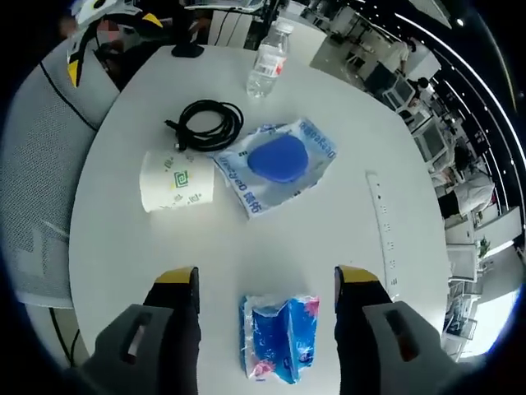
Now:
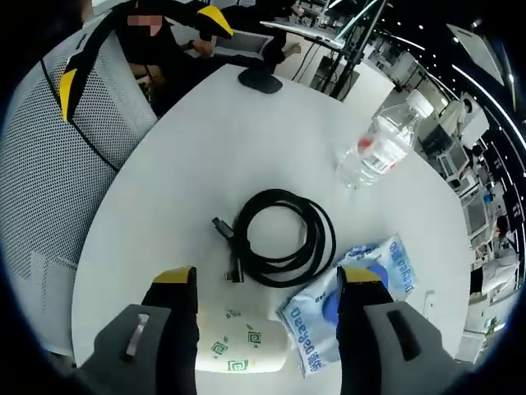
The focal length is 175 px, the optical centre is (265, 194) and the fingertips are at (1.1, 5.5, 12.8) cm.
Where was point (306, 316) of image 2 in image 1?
[234, 164]
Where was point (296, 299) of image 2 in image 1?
[222, 153]
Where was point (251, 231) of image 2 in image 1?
[188, 123]
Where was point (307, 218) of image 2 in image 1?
[225, 113]
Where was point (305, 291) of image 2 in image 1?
[228, 148]
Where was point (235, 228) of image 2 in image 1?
[179, 123]
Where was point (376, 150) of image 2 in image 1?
[261, 62]
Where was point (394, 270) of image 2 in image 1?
[309, 141]
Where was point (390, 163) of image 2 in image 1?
[274, 67]
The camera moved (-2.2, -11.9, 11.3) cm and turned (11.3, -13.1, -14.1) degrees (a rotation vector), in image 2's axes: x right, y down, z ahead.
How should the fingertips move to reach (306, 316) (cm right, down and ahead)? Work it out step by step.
Same point in image 1: (234, 164)
Lens distortion: too large to triangulate
Depth by eye ≈ 14.1 cm
Right of the camera ≈ 4.1 cm
Down from the camera ≈ 12.2 cm
Offset = (right, down, depth) - fingertips = (4.1, 12.2, 14.1) - (1.1, 5.5, 12.8) = (3.0, 6.7, 1.3) cm
If I closed now, would that point be between the fingertips? no
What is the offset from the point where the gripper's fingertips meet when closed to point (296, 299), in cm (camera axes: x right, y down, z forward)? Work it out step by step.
Same point in image 1: (222, 153)
Lens distortion: too large to triangulate
Depth by eye ≈ 14.9 cm
Right of the camera ≈ 3.1 cm
Down from the camera ≈ 10.3 cm
Offset = (right, down, depth) - fingertips = (3.1, 10.3, 14.9) - (1.1, 5.5, 12.8) = (2.0, 4.8, 2.1) cm
If I closed now, would that point be between the fingertips? no
